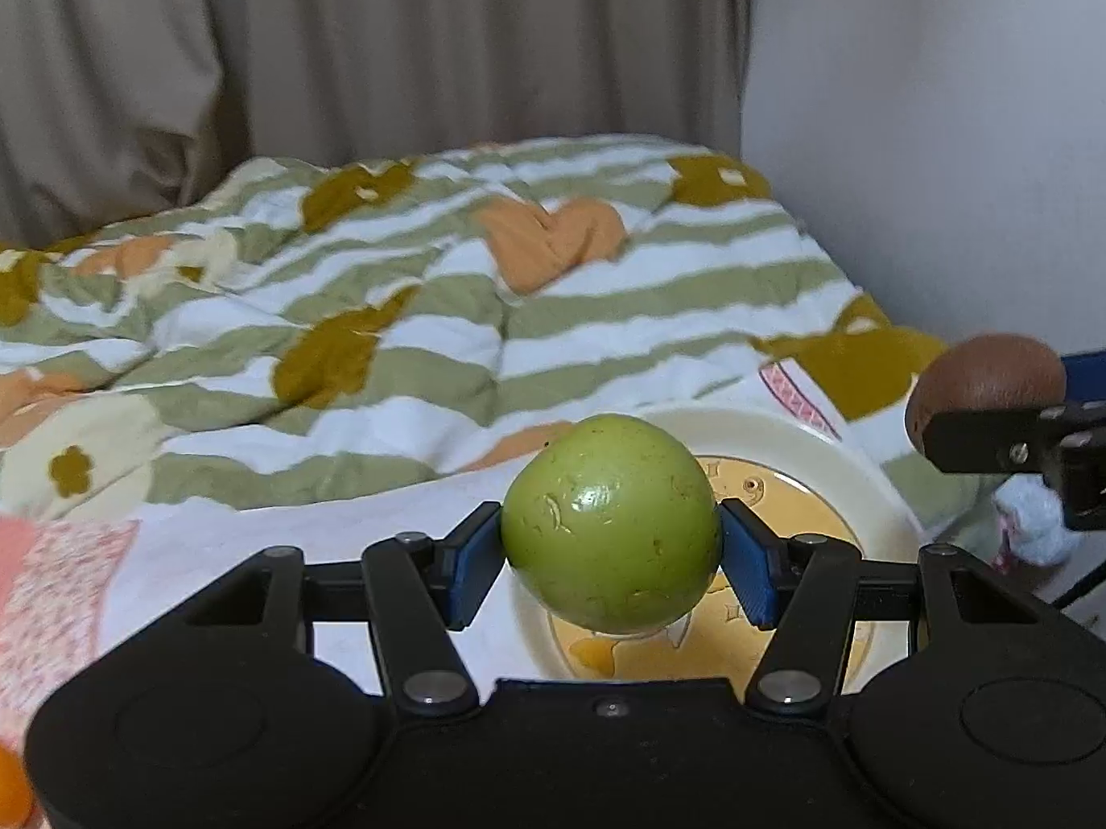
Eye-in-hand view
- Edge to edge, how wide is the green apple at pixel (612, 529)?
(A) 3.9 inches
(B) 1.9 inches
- (B)
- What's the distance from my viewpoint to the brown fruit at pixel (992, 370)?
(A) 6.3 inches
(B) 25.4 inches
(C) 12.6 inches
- (A)
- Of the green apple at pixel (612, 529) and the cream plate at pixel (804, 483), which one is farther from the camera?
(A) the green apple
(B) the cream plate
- (B)
